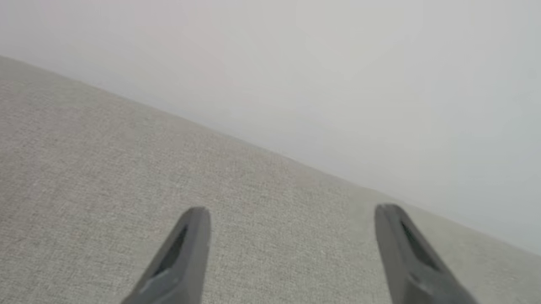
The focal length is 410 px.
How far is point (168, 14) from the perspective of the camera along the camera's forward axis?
1.782 ft

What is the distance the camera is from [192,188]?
345mm

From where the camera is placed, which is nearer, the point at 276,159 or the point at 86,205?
the point at 86,205

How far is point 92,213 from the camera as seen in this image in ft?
0.938

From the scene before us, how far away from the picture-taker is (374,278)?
0.325 m

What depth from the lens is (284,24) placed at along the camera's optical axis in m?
0.552

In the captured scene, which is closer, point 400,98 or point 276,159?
point 276,159

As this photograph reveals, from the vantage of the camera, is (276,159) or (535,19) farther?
(535,19)

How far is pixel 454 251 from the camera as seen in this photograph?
0.404m

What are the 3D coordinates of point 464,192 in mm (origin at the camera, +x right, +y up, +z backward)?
(332, -70, -691)

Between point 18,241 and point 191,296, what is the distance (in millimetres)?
210

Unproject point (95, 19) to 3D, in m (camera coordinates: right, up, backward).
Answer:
(-0.224, 0.170, -0.545)

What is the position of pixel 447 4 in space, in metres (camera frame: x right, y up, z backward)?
(0.237, 0.199, -0.544)

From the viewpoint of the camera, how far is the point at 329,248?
336 mm

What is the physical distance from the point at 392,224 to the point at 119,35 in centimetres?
54.2

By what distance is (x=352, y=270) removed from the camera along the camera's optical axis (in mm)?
322

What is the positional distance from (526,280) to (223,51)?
0.452 metres

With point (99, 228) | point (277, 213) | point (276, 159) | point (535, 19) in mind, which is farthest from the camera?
point (535, 19)

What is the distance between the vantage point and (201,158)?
0.391 m

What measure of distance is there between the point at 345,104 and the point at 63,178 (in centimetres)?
40.8

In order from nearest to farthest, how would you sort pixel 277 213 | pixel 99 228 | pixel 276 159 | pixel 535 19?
pixel 99 228, pixel 277 213, pixel 276 159, pixel 535 19

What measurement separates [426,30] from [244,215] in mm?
392

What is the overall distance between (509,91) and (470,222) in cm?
24.7
